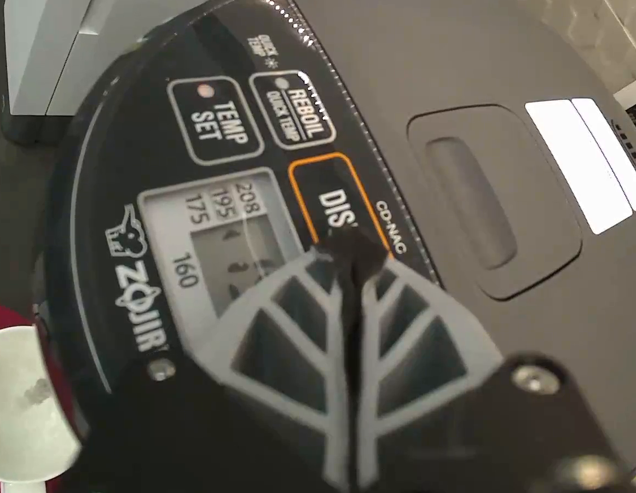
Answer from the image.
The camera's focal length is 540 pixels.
the orange-edged button at 330,201 ↔ the surface at 152,173 distance:
41 millimetres
the surface at 79,33 → the surface at 100,63 length:
37 millimetres
point-to-point distance the surface at 30,30–the surface at 266,142:
268 millimetres
